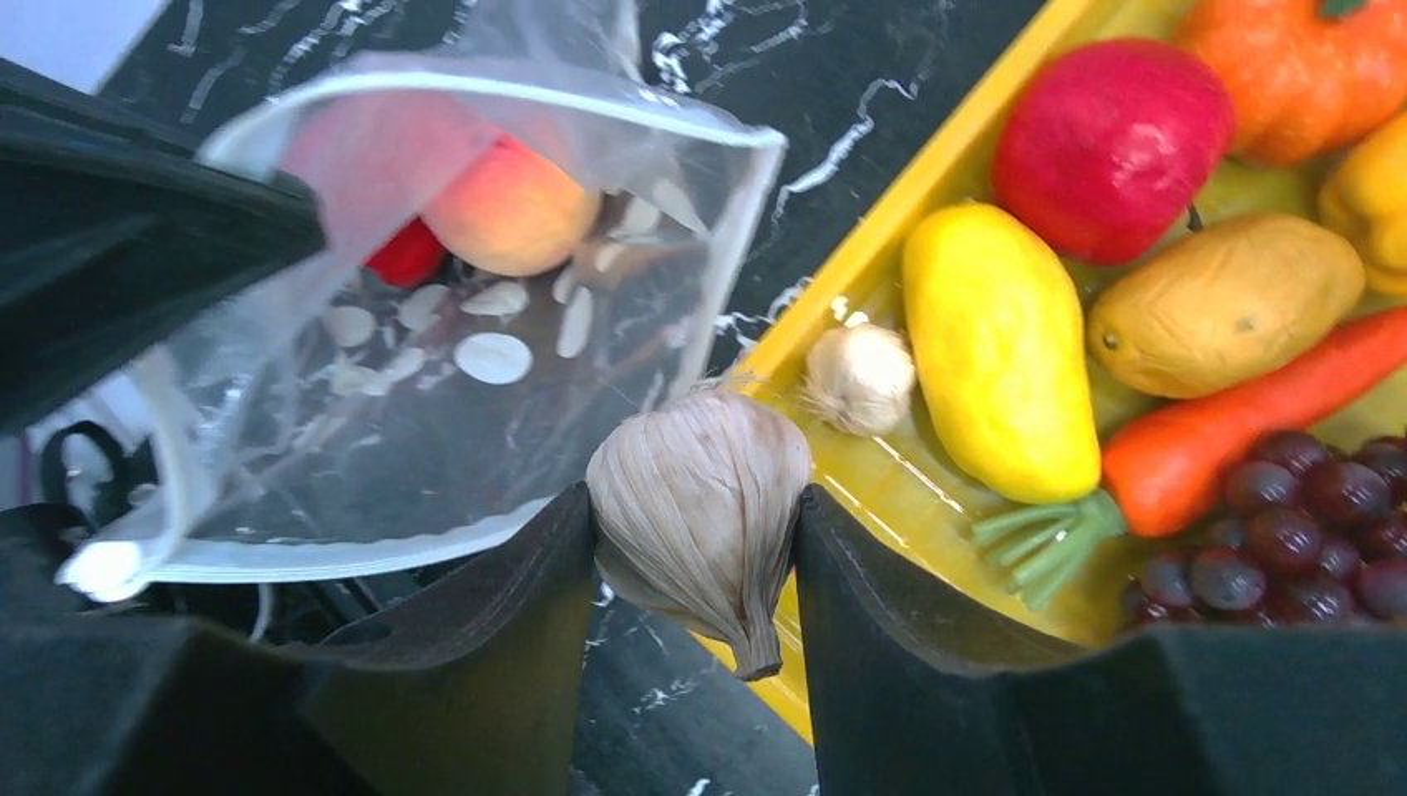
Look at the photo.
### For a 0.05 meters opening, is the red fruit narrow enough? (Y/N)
N

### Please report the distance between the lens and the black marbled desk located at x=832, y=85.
0.334 meters

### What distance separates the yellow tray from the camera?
0.275 meters

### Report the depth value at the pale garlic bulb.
0.129 meters

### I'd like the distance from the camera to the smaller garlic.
0.280 meters

